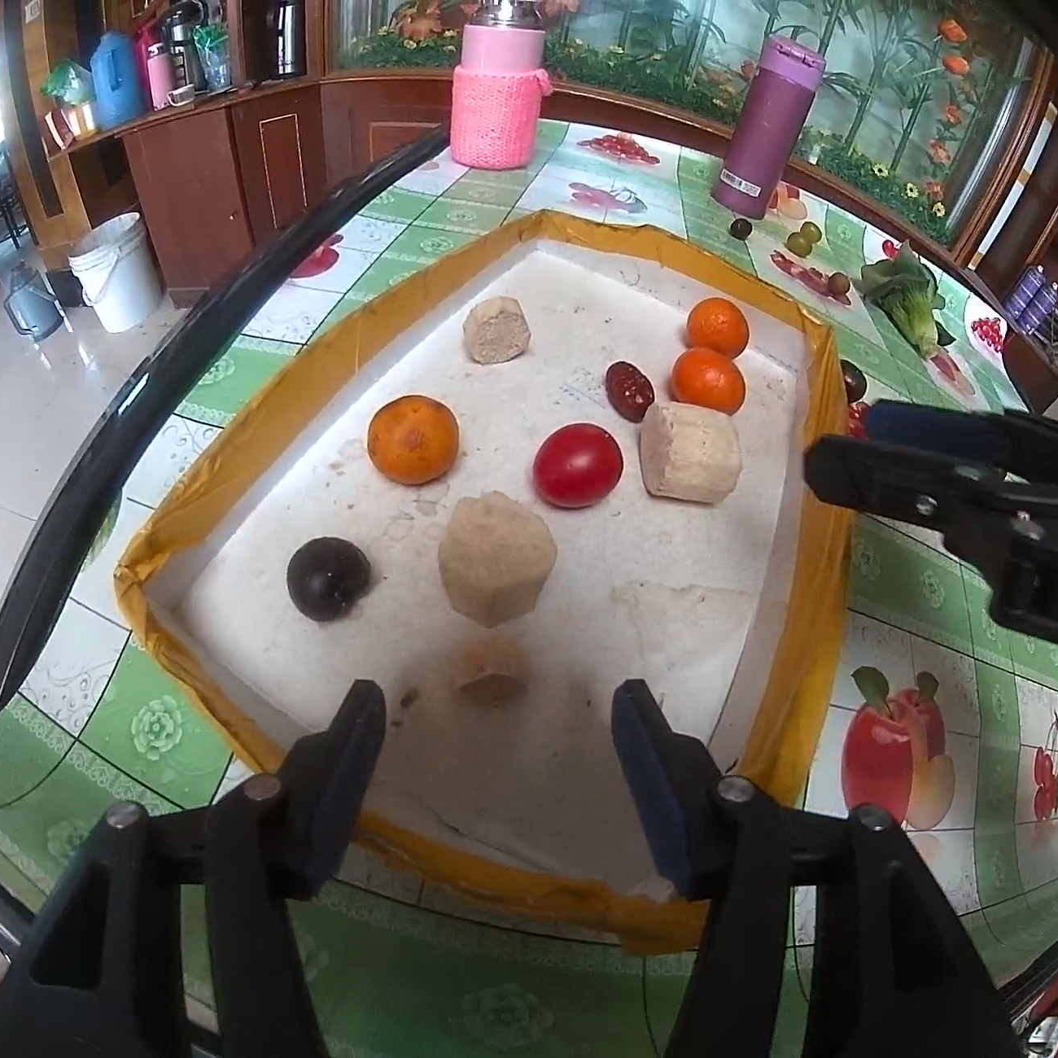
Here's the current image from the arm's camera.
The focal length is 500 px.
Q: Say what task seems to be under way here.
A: A gripper appears to be picking up or sorting pieces of food in a shallow tray.
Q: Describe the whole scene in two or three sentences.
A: A shallow white tray edged with yellow-brown tape sits on a table with a green and white fruit-patterned covering, and it holds several fruits and pale chunks of food. Black gripper jaws reach in from the bottom, and another black gripper is at the right. Behind the table are a pink bottle, a purple bottle, wooden cabinets and a decorated glass panel with plants and orange fish.
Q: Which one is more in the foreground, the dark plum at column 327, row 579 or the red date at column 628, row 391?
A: The dark plum, I think.
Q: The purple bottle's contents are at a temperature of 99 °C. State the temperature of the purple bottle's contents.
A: The purple bottle's contents are at 99 °C.
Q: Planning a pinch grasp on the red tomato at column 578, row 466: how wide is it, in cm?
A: I'd estimate 3.2 cm.
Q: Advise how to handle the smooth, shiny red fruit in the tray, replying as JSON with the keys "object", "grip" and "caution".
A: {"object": "shiny red fruit", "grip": "close the jaws gently around its middle from both sides", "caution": "use light force, as it may bruise, burst or roll away"}
